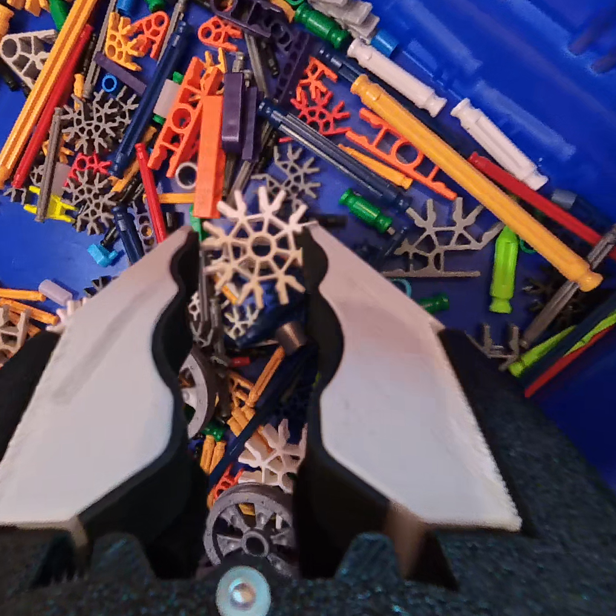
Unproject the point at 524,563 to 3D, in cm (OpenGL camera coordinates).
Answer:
(2.5, -3.0, -6.3)

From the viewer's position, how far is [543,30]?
0.10 meters

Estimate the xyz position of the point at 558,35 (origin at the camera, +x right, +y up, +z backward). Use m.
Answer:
(0.047, 0.054, -0.099)

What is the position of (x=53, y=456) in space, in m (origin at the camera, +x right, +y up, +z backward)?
(-0.037, -0.021, -0.068)

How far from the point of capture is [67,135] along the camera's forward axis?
16.2cm

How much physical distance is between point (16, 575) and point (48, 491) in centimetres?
1.1

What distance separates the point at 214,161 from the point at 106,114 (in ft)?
0.15

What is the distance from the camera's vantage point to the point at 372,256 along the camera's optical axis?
15.5cm

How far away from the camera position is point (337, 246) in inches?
4.80

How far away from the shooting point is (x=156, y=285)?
0.338 ft

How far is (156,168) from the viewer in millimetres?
160

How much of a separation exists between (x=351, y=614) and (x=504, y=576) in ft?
0.07

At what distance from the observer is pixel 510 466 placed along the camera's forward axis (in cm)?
7.4

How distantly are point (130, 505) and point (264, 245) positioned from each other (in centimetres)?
9.8

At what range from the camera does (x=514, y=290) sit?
0.15m

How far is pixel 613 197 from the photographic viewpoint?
0.13 meters
